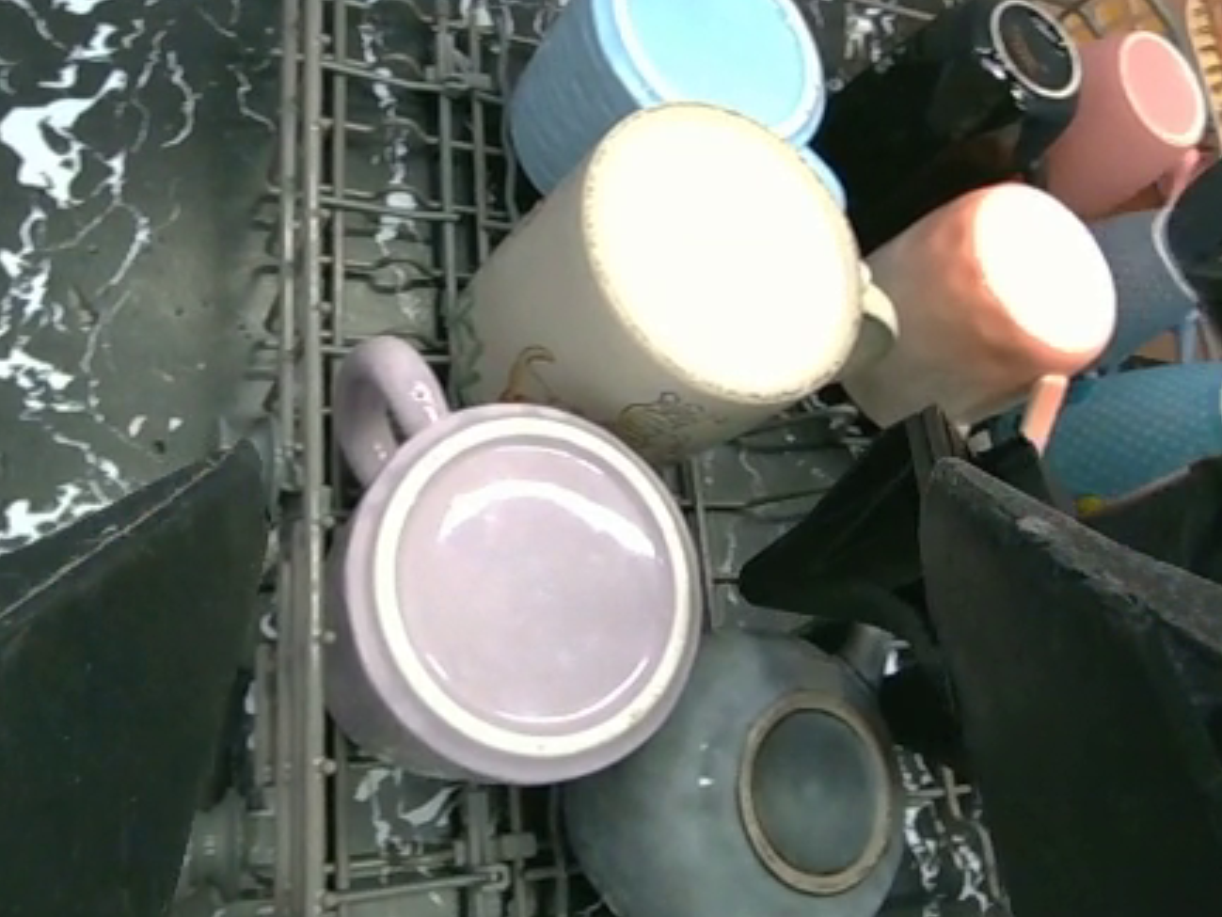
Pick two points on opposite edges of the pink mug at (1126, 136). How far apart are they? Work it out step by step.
True size ~ 8.4 cm
Opposite edges: (1100, 216), (1160, 37)
Apparent size = sqrt((1160 - 1100)**2 + (216 - 37)**2) = 189 px
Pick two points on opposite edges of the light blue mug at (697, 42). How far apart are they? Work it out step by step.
True size ~ 10.9 cm
Opposite edges: (527, 69), (806, 26)
Apparent size = sqrt((806 - 527)**2 + (69 - 26)**2) = 282 px
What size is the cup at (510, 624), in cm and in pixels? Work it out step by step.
True size ~ 9.8 cm
Opposite edges: (503, 780), (522, 405)
Apparent size = sqrt((522 - 503)**2 + (780 - 405)**2) = 375 px
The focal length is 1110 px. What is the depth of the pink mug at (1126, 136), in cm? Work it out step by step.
Distance from the camera = focal length * true size / apparent size = 1110 * 8.4 / 189 = 49.3 cm
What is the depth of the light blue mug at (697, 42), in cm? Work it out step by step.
Distance from the camera = focal length * true size / apparent size = 1110 * 10.9 / 282 = 42.9 cm
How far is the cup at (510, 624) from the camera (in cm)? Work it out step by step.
Distance from the camera = focal length * true size / apparent size = 1110 * 9.8 / 375 = 29.0 cm
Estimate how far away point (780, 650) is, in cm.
32.9
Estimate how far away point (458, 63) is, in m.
0.467
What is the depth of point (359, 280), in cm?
41.1
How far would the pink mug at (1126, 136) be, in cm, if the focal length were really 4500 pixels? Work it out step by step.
Distance from the camera = focal length * true size / apparent size = 4500 * 8.4 / 189 = 200.0 cm
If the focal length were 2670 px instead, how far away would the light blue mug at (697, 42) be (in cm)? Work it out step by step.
Distance from the camera = focal length * true size / apparent size = 2670 * 10.9 / 282 = 103.2 cm
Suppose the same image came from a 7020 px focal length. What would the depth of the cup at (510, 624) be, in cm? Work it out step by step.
Distance from the camera = focal length * true size / apparent size = 7020 * 9.8 / 375 = 183.5 cm
